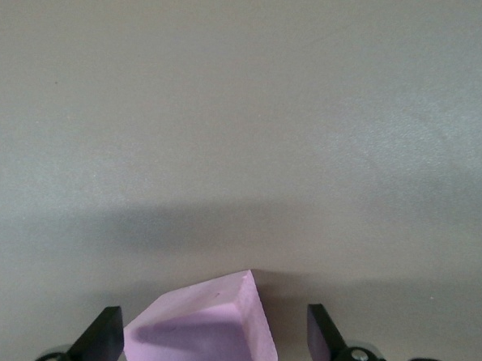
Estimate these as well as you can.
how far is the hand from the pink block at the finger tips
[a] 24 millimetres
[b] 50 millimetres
[a] 24 millimetres
